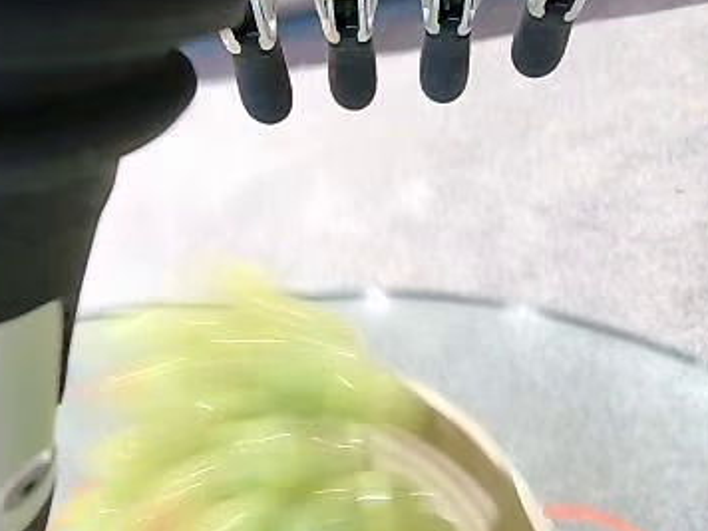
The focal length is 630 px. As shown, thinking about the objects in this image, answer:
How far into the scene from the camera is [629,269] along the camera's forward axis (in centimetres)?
75.3

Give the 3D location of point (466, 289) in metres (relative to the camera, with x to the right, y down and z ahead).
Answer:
(0.147, 0.033, 0.822)

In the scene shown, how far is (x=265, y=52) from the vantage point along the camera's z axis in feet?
0.540

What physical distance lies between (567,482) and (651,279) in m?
0.264

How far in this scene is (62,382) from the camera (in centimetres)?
8.4

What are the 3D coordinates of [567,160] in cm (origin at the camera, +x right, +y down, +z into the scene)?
(30.9, -15.2, 89.0)

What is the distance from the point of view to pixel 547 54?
163mm

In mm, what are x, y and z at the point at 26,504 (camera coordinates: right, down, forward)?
(-38, 28, 78)

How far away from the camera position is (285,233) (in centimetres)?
101.6

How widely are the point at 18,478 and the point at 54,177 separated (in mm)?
38

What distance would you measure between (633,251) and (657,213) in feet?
0.219

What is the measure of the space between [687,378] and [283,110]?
0.627 metres

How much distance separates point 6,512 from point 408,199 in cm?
90.0

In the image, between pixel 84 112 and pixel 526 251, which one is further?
pixel 526 251

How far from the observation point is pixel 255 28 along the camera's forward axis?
15.7cm

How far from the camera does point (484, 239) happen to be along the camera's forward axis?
2.824ft

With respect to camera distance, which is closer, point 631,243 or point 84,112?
point 84,112

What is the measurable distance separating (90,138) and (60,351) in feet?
0.099

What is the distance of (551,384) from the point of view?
2.308ft

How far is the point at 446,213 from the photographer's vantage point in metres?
0.913
